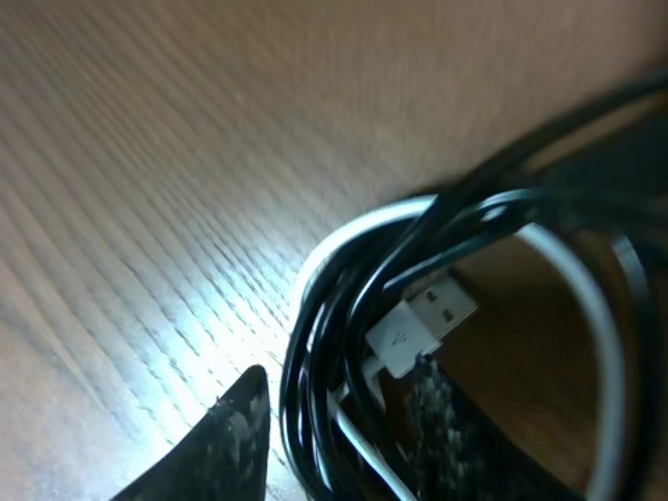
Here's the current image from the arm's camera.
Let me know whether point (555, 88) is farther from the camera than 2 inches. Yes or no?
yes
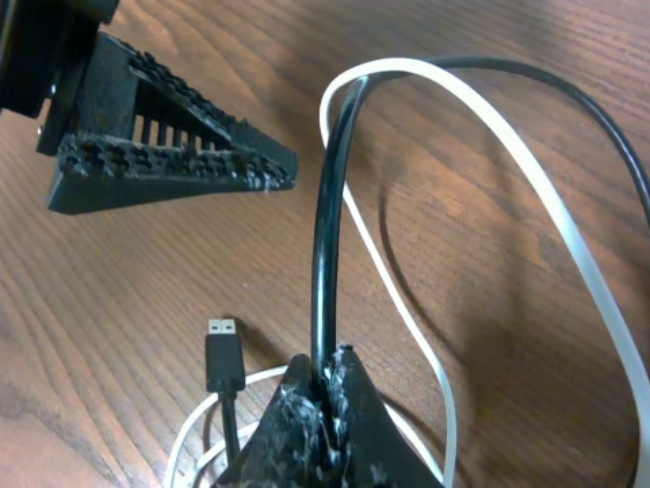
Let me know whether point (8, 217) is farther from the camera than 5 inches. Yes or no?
yes
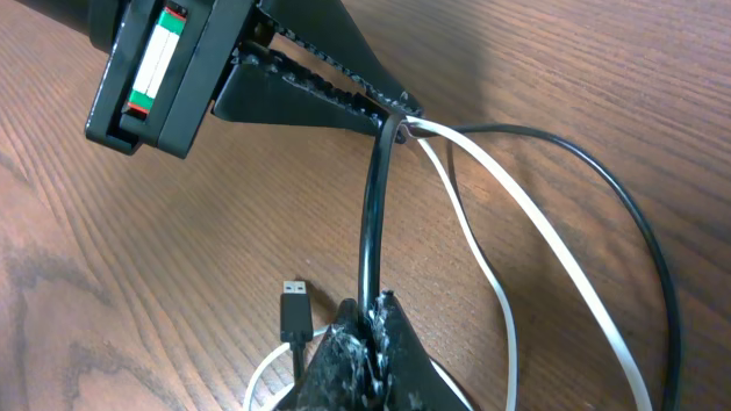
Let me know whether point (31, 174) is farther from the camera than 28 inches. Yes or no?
no
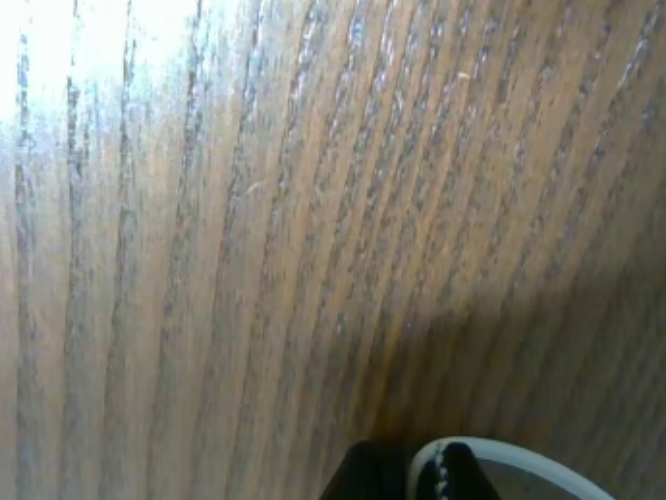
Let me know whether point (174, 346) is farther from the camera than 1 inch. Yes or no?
yes
